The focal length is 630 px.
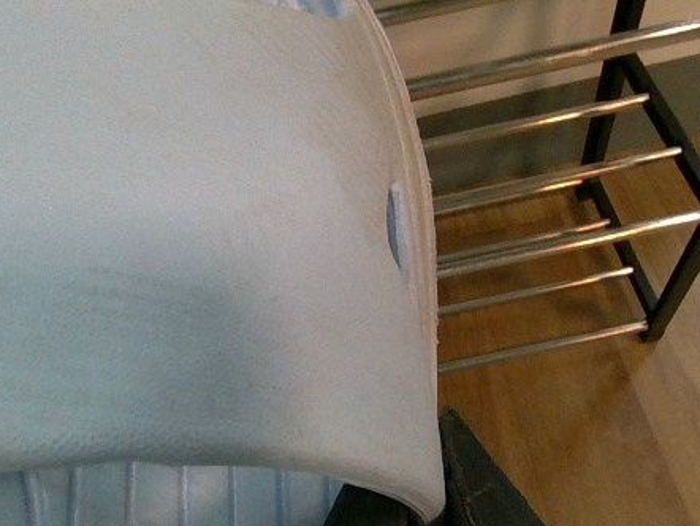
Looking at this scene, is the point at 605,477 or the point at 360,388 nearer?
the point at 360,388

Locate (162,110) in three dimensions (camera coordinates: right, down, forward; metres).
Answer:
(-0.022, -0.018, 0.077)

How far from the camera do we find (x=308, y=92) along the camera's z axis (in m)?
0.09

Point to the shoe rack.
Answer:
(575, 168)

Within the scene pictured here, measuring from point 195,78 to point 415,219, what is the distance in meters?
0.04

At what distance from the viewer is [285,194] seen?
7.6 cm

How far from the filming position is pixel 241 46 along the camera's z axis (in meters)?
0.09

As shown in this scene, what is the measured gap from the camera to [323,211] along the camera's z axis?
79 millimetres

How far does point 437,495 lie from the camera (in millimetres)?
77

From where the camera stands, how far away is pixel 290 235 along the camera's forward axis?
0.07m

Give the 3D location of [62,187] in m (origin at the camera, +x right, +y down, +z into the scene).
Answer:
(-0.031, -0.008, 0.070)

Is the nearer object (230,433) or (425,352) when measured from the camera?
(230,433)

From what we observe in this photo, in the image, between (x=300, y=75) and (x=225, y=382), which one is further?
(x=300, y=75)

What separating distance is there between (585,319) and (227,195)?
22.96 inches

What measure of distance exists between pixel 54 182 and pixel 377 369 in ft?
0.14

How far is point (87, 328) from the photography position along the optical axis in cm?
6.3

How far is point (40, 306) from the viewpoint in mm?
64
